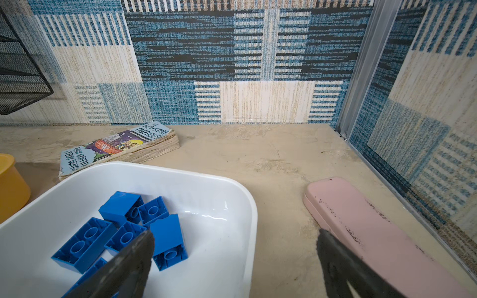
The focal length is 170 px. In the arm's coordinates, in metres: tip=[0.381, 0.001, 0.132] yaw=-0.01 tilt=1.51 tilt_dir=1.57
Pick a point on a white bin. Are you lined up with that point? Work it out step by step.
White bin: at (219, 232)
Going straight down, the gripper lands at: (237, 286)
Error right in the picture ≈ -0.025 m
Error up in the picture ≈ 0.080 m
Picture right, in the arm's axes = (cos(yaw), sin(yaw)) = (cos(-0.01), sin(-0.01)) = (1.000, -0.010)
Picture up, in the arm's axes = (-sin(yaw), cos(yaw)) = (0.010, 1.000)
Move = error right × picture right + error up × picture up = -0.025 × (1.000, -0.010) + 0.080 × (0.010, 1.000) = (-0.024, 0.080) m
New position = tip + move = (0.381, 0.001) + (-0.024, 0.080) = (0.357, 0.081) m
Distance to move = √((-0.024)² + 0.080²) = 0.084 m
Lined up (within 0.02 m)? 0.084 ≥ 0.02, so no
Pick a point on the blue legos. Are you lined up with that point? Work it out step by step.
Blue legos: at (168, 235)
Going straight down, the gripper lands at: (237, 286)
Error right in the picture ≈ -0.078 m
Error up in the picture ≈ 0.057 m
Picture right, in the arm's axes = (cos(yaw), sin(yaw)) = (cos(-0.01), sin(-0.01)) = (1.000, -0.010)
Picture up, in the arm's axes = (-sin(yaw), cos(yaw)) = (0.010, 1.000)
Move = error right × picture right + error up × picture up = -0.078 × (1.000, -0.010) + 0.057 × (0.010, 1.000) = (-0.077, 0.058) m
New position = tip + move = (0.381, 0.001) + (-0.077, 0.058) = (0.304, 0.059) m
Distance to move = √((-0.077)² + 0.058²) = 0.096 m
Lined up (within 0.02 m)? 0.096 ≥ 0.02, so no
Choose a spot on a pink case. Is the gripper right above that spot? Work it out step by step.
Pink case: at (374, 232)
Going straight down, the gripper lands at: (237, 286)
Error right in the picture ≈ 0.153 m
Error up in the picture ≈ 0.063 m
Picture right, in the arm's axes = (cos(yaw), sin(yaw)) = (cos(-0.01), sin(-0.01)) = (1.000, -0.010)
Picture up, in the arm's axes = (-sin(yaw), cos(yaw)) = (0.010, 1.000)
Move = error right × picture right + error up × picture up = 0.153 × (1.000, -0.010) + 0.063 × (0.010, 1.000) = (0.154, 0.061) m
New position = tip + move = (0.381, 0.001) + (0.154, 0.061) = (0.535, 0.062) m
Distance to move = √(0.154² + 0.061²) = 0.166 m
Lined up (within 0.02 m)? 0.166 ≥ 0.02, so no
